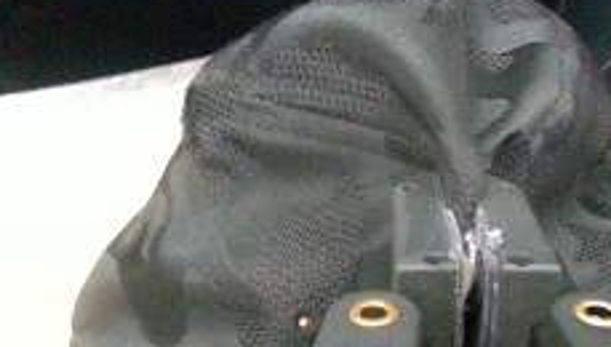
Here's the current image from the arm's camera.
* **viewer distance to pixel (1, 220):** 502 mm
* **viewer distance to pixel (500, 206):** 94 mm
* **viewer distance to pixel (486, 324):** 80 mm
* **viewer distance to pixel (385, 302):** 74 mm
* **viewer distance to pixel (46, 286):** 455 mm
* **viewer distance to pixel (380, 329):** 69 mm
